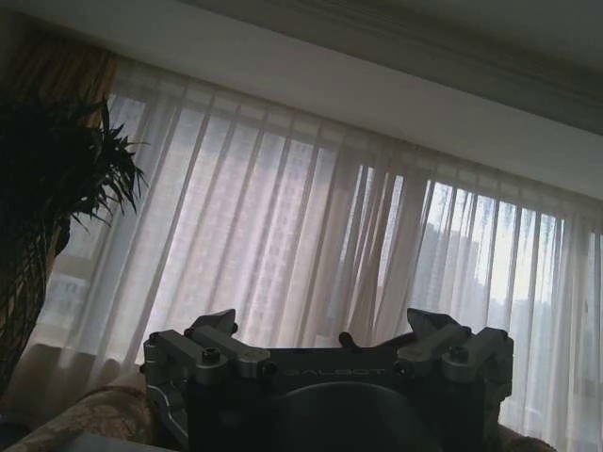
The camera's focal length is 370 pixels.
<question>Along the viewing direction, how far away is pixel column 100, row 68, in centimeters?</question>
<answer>227.9 centimeters</answer>
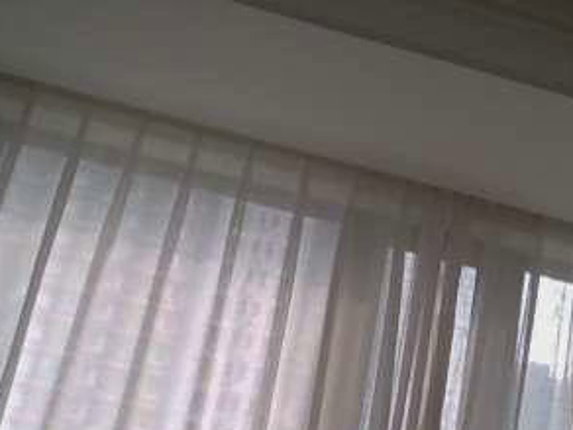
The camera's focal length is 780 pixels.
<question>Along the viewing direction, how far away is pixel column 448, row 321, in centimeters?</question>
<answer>259.9 centimeters</answer>
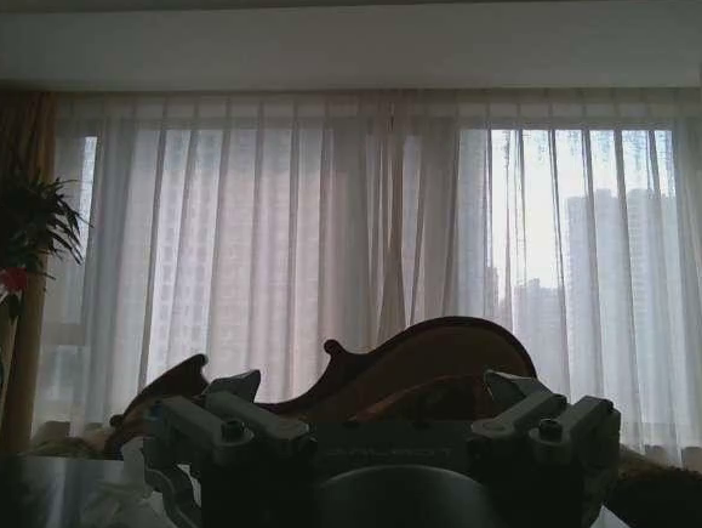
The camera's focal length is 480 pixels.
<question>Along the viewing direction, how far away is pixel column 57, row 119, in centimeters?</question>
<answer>271.7 centimeters</answer>
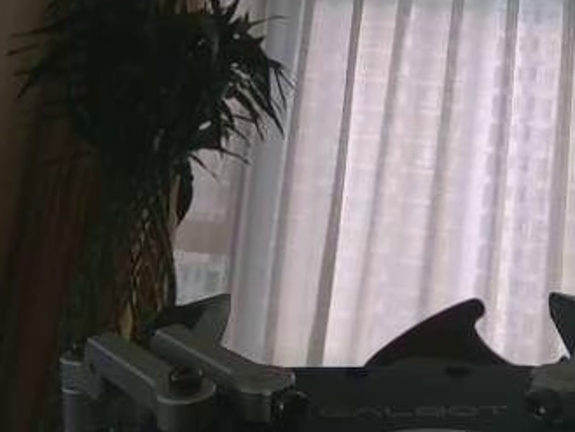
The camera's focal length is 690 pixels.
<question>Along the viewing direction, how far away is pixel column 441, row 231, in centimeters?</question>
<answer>239.6 centimeters</answer>
